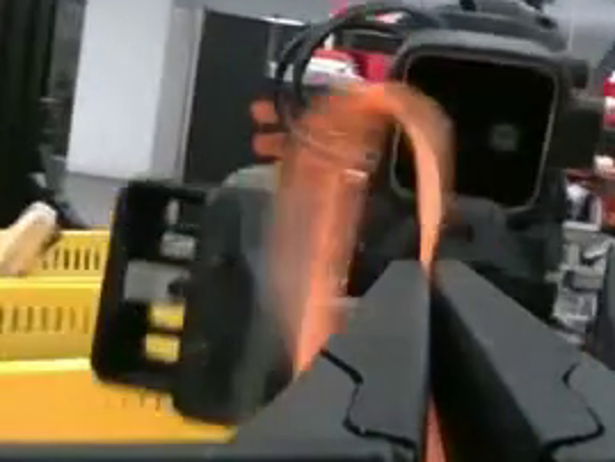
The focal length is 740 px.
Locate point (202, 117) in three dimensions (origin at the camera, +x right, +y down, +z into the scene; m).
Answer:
(-0.653, -0.715, 4.616)

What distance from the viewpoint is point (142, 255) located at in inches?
7.81

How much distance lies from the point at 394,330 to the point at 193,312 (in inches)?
4.19

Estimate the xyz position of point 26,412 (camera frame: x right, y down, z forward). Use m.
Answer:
(-0.104, 0.067, 0.287)

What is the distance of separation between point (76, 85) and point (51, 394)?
4.868 meters

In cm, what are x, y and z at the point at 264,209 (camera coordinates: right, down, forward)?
(-1.0, -0.5, 17.4)

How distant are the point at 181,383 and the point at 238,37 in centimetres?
456.3

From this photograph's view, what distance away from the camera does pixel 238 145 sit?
14.968ft

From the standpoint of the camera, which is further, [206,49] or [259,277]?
[206,49]

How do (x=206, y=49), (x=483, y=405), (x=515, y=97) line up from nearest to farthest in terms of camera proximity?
(x=483, y=405), (x=515, y=97), (x=206, y=49)

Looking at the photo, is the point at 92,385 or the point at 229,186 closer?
the point at 229,186

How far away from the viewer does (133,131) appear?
4828mm

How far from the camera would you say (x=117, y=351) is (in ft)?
0.648

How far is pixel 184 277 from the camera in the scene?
20.3 centimetres

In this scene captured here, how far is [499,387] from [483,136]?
0.140 m

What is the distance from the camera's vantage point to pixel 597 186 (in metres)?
2.095

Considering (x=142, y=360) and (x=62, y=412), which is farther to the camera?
(x=62, y=412)

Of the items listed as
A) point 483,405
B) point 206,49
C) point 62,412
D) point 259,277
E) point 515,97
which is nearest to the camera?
point 483,405

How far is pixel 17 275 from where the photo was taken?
403mm

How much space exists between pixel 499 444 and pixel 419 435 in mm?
12

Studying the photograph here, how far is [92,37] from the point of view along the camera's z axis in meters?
4.805

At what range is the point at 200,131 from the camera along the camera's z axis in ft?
15.172
